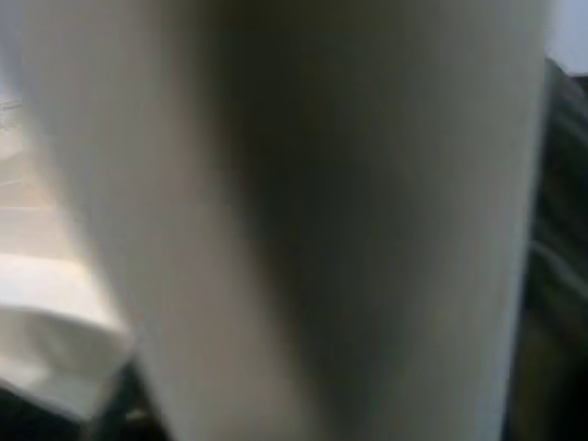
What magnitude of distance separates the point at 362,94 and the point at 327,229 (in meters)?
0.024

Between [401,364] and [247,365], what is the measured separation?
3.6 cm

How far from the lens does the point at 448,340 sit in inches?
4.20

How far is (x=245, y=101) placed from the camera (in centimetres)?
7.3

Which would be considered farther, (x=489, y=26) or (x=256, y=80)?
(x=489, y=26)

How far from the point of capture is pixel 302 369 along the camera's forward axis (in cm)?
10.1

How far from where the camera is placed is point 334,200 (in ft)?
0.255

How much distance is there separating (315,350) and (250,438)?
0.134ft

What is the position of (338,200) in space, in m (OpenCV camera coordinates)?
(0.008, -0.003, 0.078)

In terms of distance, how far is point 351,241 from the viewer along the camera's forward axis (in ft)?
0.268

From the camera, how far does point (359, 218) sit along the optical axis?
80 mm

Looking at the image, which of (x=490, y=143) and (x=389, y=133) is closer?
(x=389, y=133)

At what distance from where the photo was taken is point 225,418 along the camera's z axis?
124 millimetres

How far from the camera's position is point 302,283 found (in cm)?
8.7

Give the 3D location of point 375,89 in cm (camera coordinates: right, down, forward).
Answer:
(1.3, -2.1, 7.2)

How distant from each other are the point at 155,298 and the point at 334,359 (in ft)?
0.153

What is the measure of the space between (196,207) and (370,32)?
46 mm

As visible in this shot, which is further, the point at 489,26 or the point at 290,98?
the point at 489,26

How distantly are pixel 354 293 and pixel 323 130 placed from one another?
34mm

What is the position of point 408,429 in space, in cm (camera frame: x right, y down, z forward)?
(2.9, 5.3, 11.2)

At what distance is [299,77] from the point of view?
69mm
